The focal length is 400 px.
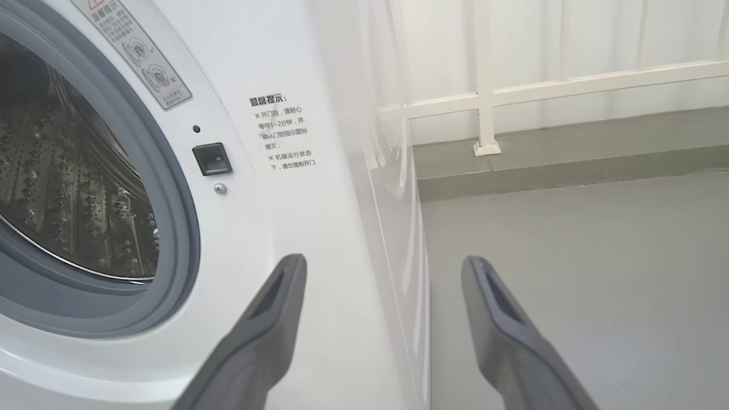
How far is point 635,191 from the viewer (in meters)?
0.878

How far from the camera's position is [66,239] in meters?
0.483

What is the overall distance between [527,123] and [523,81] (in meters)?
0.144

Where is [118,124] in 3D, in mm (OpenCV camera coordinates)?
(-160, -52, 256)

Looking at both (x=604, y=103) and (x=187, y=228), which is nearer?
(x=187, y=228)

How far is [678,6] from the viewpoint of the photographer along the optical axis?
2.743 ft

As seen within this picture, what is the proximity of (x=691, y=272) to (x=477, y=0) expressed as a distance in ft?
2.233

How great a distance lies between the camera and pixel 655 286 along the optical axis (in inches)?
25.38

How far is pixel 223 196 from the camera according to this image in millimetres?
277

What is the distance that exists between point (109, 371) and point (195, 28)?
0.377 metres

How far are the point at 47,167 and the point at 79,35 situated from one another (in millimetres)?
437

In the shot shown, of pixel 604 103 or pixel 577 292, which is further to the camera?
pixel 604 103

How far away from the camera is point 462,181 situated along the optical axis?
976 mm

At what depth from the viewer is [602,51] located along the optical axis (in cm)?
90.7

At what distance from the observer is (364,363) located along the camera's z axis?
12.51 inches

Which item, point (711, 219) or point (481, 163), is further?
point (481, 163)

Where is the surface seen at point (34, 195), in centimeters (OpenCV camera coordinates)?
(-42.7, -1.2, 50.4)

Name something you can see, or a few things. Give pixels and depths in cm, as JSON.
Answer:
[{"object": "grey gasket", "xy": [180, 235], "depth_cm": 29.6}, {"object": "steel drum", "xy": [36, 170], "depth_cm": 54.2}, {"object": "white railing", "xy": [580, 82], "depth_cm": 92.1}]
